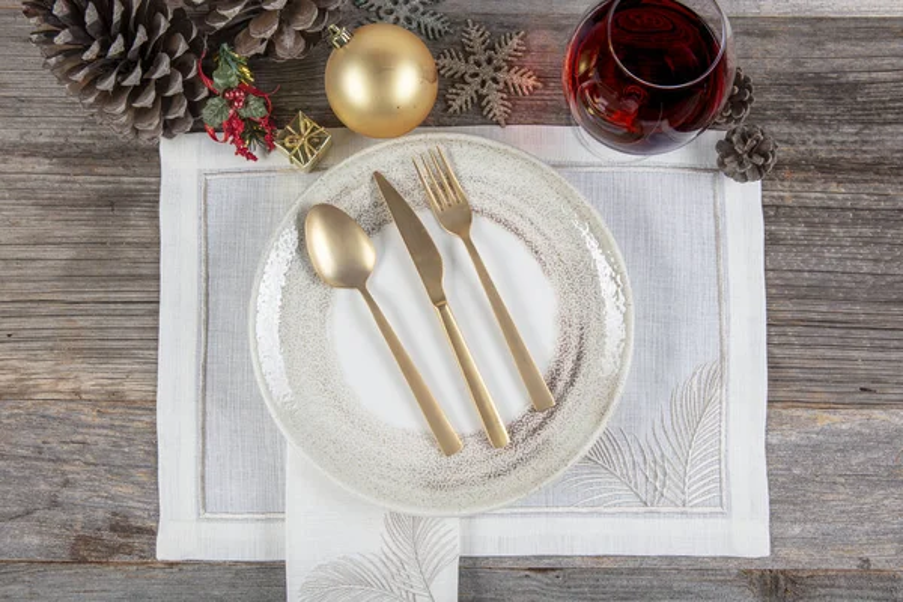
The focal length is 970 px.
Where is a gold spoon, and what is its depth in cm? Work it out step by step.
Location: (352, 271)
Edges: (316, 205), (455, 452)
Size in the image = sqrt((455 - 316)^2 + (452 - 205)^2) = 283 px
Physical size: about 20.0 cm
Depth = focal length * physical size / size in the image = 970 * 20.0 / 283 = 68.6 cm
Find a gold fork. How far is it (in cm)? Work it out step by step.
Location: (459, 226)
Edges: (426, 154), (547, 407)
Size in the image = sqrt((547 - 426)^2 + (407 - 154)^2) = 280 px
Physical size: about 20.1 cm
Depth = focal length * physical size / size in the image = 970 * 20.1 / 280 = 69.6 cm
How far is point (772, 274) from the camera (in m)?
0.756
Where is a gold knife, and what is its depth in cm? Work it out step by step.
Location: (440, 301)
Edges: (377, 172), (503, 446)
Size in the image = sqrt((503 - 377)^2 + (446 - 172)^2) = 302 px
Physical size: about 21.7 cm
Depth = focal length * physical size / size in the image = 970 * 21.7 / 302 = 69.7 cm
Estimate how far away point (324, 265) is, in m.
0.685
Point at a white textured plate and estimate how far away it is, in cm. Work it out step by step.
Location: (361, 372)
Edges: (274, 417), (614, 246)
Size in the image = sqrt((614 - 274)^2 + (417 - 246)^2) = 381 px
Physical size: about 27.3 cm
Depth = focal length * physical size / size in the image = 970 * 27.3 / 381 = 69.5 cm
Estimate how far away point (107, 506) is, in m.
0.759
